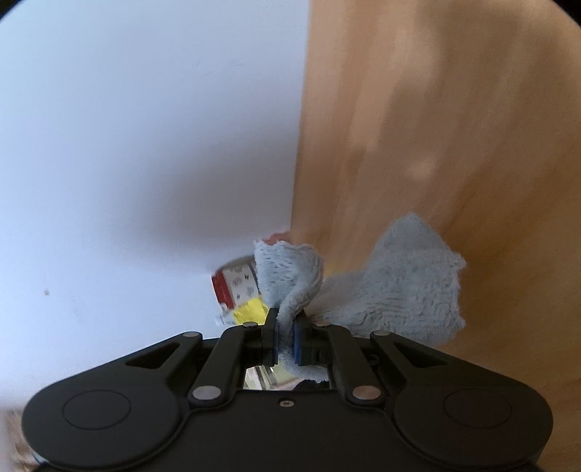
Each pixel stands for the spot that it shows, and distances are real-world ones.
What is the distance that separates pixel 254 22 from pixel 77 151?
0.806 ft

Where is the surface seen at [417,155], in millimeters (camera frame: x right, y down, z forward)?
(106, -79, 191)

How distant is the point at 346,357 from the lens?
0.253ft

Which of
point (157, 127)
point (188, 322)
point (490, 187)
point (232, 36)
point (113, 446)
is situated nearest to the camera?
point (113, 446)

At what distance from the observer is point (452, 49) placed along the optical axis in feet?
0.36

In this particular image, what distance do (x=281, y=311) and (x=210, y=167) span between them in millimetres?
290

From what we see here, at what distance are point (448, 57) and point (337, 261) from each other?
13.16 inches

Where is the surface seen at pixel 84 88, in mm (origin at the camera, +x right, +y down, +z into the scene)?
(-204, -169, 180)

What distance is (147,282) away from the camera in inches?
20.16

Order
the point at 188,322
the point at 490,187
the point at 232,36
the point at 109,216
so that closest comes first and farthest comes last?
the point at 490,187, the point at 232,36, the point at 109,216, the point at 188,322

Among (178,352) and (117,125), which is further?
(117,125)

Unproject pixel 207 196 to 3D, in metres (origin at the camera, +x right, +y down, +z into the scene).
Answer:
(-0.119, -0.088, 0.397)

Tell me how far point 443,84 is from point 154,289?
597 mm

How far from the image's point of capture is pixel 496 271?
150mm

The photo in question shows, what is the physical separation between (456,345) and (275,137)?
0.33m

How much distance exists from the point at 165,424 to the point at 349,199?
0.31m

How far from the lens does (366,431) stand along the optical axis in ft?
0.14

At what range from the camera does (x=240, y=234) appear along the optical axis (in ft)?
1.68

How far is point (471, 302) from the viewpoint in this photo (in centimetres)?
18.1

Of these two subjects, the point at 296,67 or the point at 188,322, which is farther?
the point at 188,322

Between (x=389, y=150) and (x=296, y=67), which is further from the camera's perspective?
(x=296, y=67)

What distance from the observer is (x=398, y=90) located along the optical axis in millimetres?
176

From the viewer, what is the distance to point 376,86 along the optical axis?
0.20 metres
